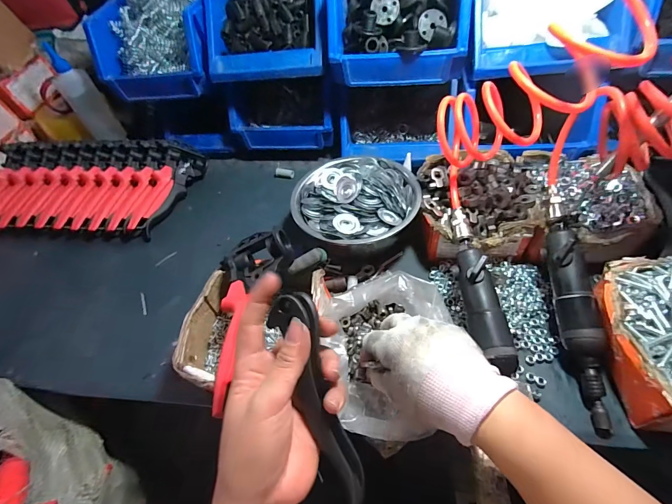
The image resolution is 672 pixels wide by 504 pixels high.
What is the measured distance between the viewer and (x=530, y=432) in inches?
8.63

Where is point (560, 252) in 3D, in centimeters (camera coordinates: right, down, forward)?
(25.2, 0.0, 36.0)

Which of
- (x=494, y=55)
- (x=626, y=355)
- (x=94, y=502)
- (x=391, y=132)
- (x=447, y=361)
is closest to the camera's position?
(x=447, y=361)

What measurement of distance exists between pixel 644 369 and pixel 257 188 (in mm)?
606

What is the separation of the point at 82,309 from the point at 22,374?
0.098 meters

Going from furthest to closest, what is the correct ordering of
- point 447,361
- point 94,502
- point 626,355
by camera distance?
point 94,502
point 626,355
point 447,361

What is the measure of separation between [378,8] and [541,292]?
45.9 cm

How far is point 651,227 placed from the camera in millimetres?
378

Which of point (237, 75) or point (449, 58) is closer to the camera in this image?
point (449, 58)

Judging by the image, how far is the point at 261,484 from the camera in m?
0.210

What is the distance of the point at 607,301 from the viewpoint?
33.9 centimetres

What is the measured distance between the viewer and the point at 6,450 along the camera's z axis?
315 mm

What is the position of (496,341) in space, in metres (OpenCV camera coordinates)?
(0.163, 0.091, 0.332)

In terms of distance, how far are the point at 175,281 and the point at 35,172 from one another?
412 mm

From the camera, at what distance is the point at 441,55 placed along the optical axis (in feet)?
1.516

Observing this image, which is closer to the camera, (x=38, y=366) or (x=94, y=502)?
(x=94, y=502)

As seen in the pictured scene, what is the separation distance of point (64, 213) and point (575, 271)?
79.9 centimetres

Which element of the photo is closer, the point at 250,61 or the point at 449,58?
the point at 449,58

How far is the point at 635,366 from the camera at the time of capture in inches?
11.76

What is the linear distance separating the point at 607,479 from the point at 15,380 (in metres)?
0.619

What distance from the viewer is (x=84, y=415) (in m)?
0.476

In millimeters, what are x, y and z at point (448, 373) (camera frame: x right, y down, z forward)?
(85, 91, 247)

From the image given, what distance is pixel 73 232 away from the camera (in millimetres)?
593
